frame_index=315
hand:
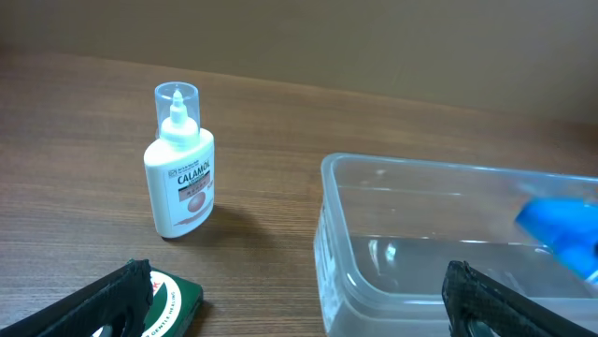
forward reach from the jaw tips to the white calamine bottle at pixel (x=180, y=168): 13.9 cm
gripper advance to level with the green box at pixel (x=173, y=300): 7.8 cm
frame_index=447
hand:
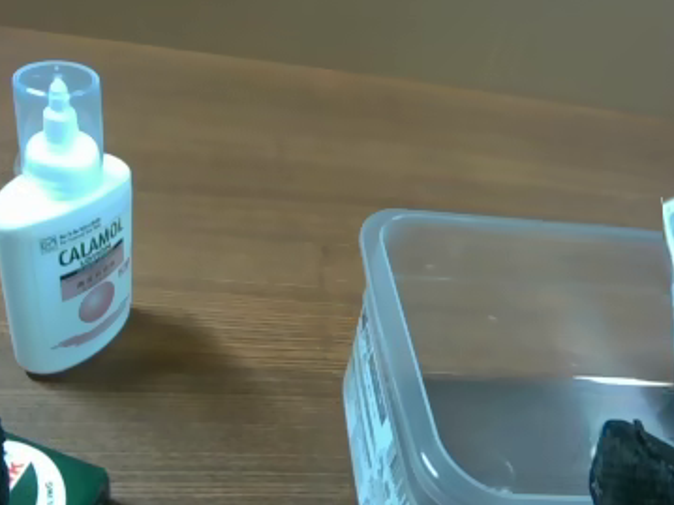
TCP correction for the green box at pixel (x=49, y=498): 8.7 cm to the left, 10.3 cm down
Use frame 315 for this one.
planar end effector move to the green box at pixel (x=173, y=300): 8.7 cm to the left, 10.3 cm down
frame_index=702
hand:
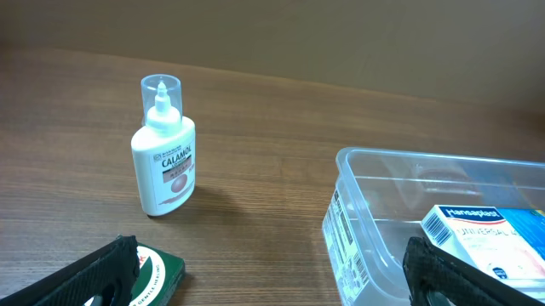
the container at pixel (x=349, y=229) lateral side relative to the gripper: right
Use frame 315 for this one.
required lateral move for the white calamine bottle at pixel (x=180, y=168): left
